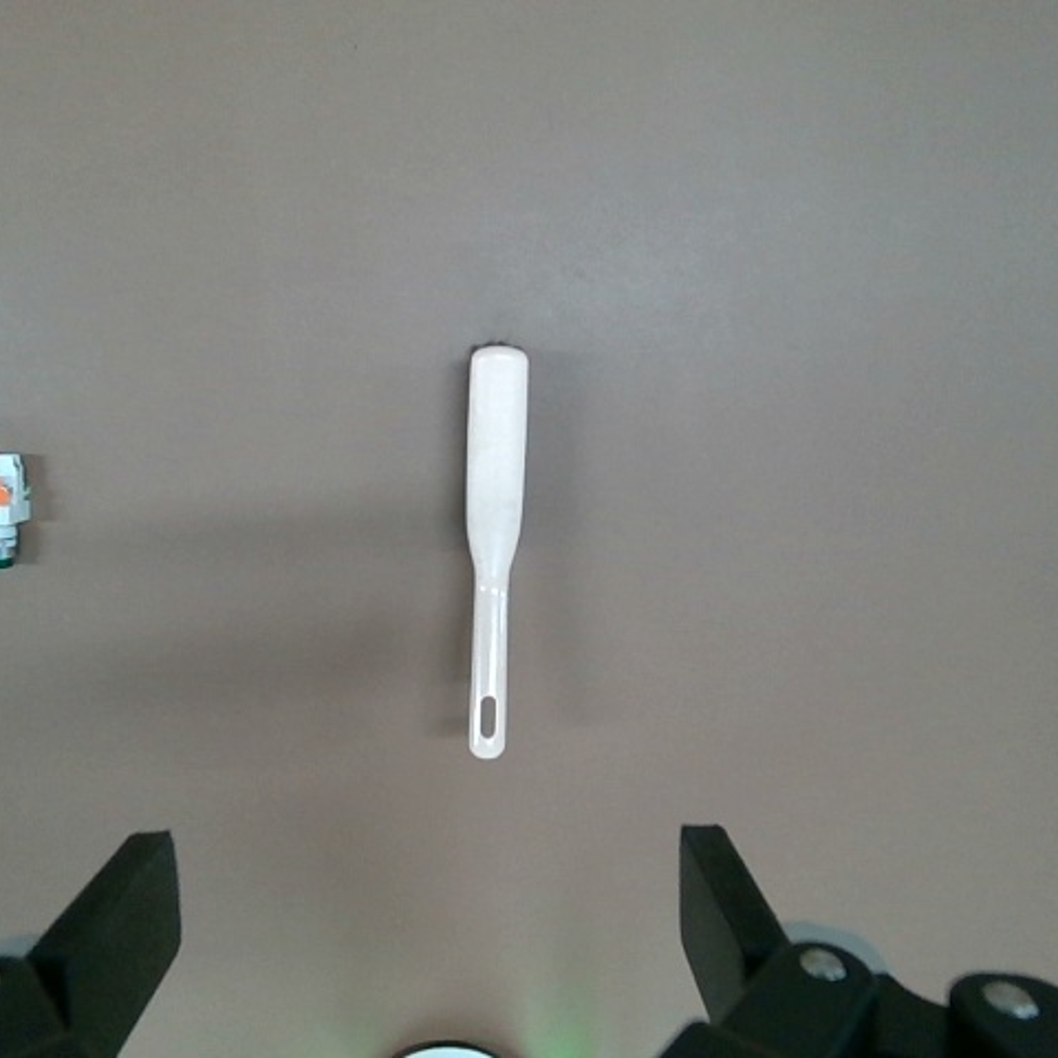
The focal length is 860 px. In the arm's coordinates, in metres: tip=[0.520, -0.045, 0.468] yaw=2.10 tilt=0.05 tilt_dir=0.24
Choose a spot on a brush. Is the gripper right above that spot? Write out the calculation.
Brush: pixel (494, 519)
Where the gripper would land: (473, 517)
Error right in the picture ≈ 0.015 m
Error up in the picture ≈ -0.001 m
Picture right, in the arm's axes = (cos(yaw), sin(yaw)) = (cos(2.10), sin(2.10)) = (-0.505, 0.863)
Picture up, in the arm's axes = (-sin(yaw), cos(yaw)) = (-0.863, -0.505)
Move = error right × picture right + error up × picture up = 0.015 × (-0.505, 0.863) + (-0.001) × (-0.863, -0.505) = (-0.007, 0.013) m
Target = tip + move = (0.520, -0.045) + (-0.007, 0.013) = (0.513, -0.032) m
Length of the move = √((-0.007)² + 0.013²) = 0.015 m
Lined up (within 0.02 m)? 0.015 < 0.02, so yes
